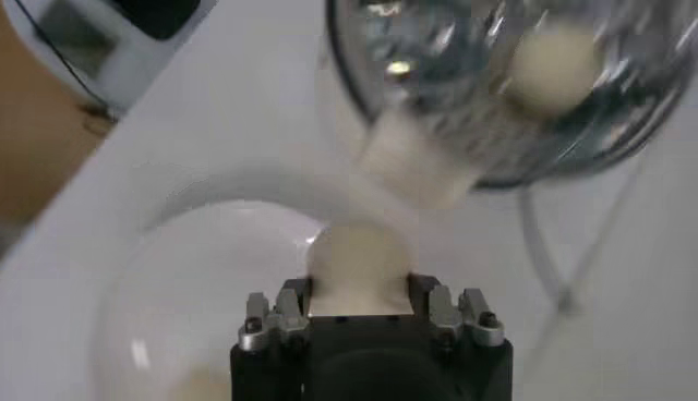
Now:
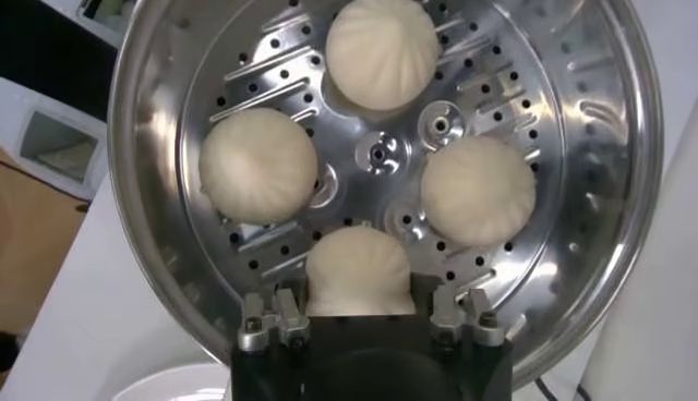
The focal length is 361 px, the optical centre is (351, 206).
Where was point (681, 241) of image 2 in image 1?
[654, 200]
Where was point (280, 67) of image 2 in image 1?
out of view
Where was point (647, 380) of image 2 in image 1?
[613, 305]
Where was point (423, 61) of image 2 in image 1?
out of view
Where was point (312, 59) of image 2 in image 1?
out of view
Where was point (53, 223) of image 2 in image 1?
[39, 123]
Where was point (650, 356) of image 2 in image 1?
[618, 286]
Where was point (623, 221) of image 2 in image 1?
[672, 89]
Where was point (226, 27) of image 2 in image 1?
out of view
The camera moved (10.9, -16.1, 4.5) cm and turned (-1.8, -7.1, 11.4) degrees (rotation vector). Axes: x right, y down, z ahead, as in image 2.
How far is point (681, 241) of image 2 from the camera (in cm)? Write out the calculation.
Match in image 1: (654, 200)
Lens distortion: small
Corrected for the turn = (654, 200) rotated by (1.8, 7.1, -11.4) degrees = (731, 115)
Disparity in y = 115 - 241 = -126 px
Pixels from centre = 115 - 206 = -91 px
Depth = (focal length × move down - pixels from centre × move ahead) / disparity = (361 × (-16.1) - (-91) × 4.5) / (-126) = (-5812.1 - (-409.5)) / (-126) = -5402.6 / (-126) = 42.9 cm
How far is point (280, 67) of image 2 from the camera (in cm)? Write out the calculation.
Match in image 1: out of view, so can't triangulate
Estimated depth ≈ 25.9 cm
